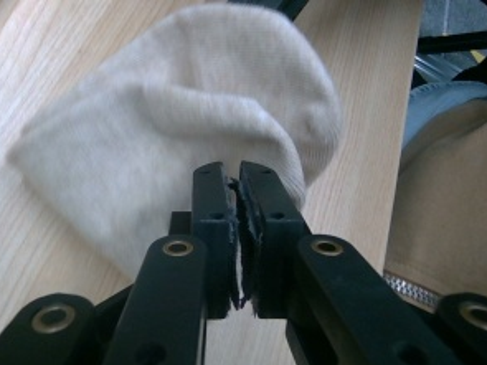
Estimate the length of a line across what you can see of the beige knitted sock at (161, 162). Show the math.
Actual span ≈ 9.0 cm
Endpoints: (76, 225), (313, 52)
Span in the image = √((313 − 76)² + (225 − 52)²) = 293 px
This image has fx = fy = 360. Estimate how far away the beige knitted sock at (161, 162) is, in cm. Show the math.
Depth = focal length × actual span ÷ span in the image = 360 × 9.0 ÷ 293 = 11.1 cm
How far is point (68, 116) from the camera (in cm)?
11.2
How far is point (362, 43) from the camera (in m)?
0.196
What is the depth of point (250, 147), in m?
0.102
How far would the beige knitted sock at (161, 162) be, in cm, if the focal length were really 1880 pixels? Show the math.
Depth = focal length × actual span ÷ span in the image = 1880 × 9.0 ÷ 293 = 57.7 cm
